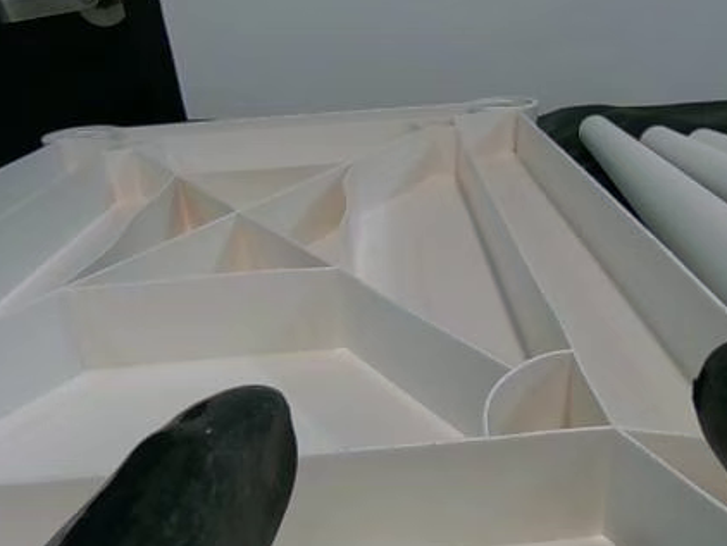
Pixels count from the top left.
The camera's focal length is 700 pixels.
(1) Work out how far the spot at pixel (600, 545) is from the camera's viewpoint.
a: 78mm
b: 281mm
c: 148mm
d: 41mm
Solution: c: 148mm
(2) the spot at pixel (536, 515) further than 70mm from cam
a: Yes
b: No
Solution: a: Yes
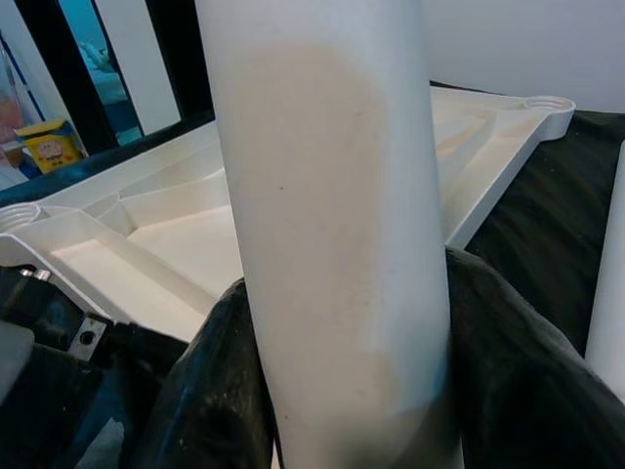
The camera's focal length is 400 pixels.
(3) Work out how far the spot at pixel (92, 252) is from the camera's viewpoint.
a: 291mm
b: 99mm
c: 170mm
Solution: a: 291mm
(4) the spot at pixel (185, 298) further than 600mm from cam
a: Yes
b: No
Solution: b: No
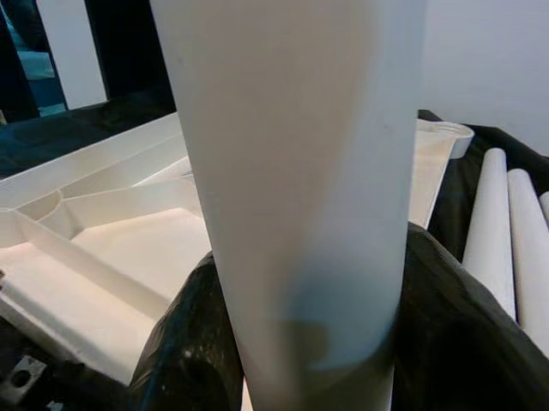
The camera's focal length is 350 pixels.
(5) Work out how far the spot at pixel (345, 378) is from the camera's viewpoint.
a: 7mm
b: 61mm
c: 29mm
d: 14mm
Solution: b: 61mm
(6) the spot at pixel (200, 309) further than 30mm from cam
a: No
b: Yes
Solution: b: Yes
